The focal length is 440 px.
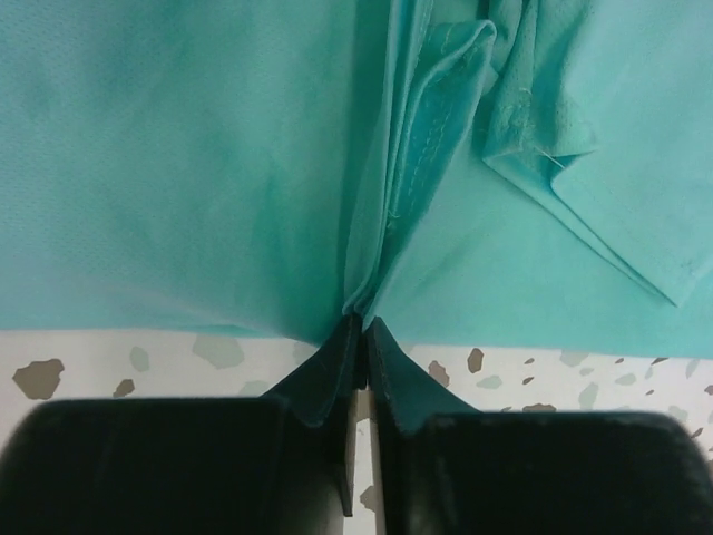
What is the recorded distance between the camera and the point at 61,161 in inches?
5.23

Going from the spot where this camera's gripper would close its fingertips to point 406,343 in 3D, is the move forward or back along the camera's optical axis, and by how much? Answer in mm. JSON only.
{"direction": "forward", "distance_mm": 43}

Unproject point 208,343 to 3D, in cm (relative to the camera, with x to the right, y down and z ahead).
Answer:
(-6.1, 2.7, 17.2)

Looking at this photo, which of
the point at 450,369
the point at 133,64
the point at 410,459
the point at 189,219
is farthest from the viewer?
the point at 450,369

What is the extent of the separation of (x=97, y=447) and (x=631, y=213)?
0.209m

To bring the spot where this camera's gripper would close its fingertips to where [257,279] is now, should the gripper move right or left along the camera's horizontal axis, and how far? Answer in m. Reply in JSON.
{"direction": "left", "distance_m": 0.038}

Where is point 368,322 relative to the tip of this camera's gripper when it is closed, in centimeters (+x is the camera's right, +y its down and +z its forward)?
(0.2, -0.1, 0.3)

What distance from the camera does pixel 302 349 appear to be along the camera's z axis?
7.20 inches

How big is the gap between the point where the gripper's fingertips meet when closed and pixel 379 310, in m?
0.032

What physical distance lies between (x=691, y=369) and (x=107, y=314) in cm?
29.8

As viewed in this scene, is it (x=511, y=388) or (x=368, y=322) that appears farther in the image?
(x=511, y=388)

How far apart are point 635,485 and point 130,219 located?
152 mm

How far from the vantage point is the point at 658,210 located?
189mm

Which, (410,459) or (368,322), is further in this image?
(368,322)

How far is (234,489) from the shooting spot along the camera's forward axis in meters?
0.030

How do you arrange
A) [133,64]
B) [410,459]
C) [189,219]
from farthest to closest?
[189,219], [133,64], [410,459]

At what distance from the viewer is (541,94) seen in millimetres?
145

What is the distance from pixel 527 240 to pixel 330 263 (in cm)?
8.4

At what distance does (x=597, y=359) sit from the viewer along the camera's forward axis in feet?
0.747

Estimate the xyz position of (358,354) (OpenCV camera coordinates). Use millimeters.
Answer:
(-2, 20, 108)

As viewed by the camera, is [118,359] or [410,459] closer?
[410,459]

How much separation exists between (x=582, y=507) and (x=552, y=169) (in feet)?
0.516

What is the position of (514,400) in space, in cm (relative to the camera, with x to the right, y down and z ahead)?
(7.6, 6.5, 22.5)

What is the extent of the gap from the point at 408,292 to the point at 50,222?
0.127 m

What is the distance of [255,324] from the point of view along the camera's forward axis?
0.169m

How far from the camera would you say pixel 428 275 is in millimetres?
179

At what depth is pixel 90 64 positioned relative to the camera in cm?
12.4
